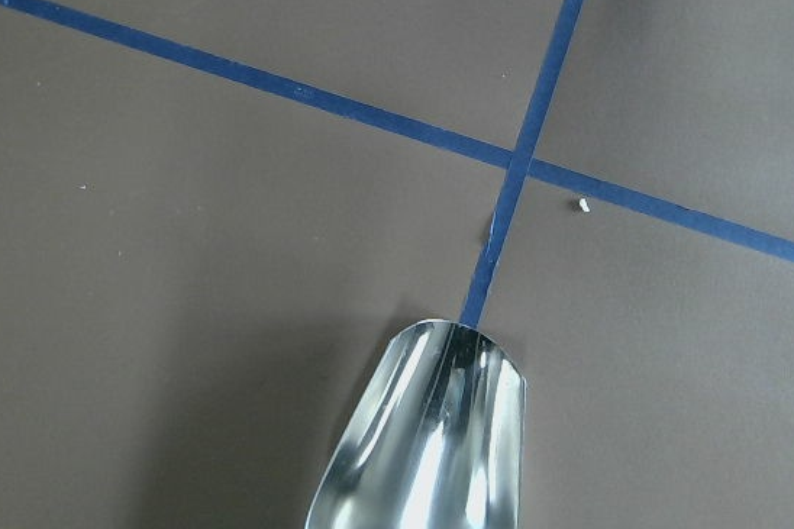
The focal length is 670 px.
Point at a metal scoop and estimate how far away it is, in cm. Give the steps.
Position in the image: (428, 457)
Edges: (349, 423), (521, 432)
Apparent span = √((521 − 349)² + (432 − 423)²) = 172 px
True span ≈ 8.7 cm
Distance = focal length × true span ÷ apparent span = 670 × 8.7 ÷ 172 = 33.9 cm
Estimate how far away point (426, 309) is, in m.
0.350
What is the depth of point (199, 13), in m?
0.357
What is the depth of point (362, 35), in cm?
35.6
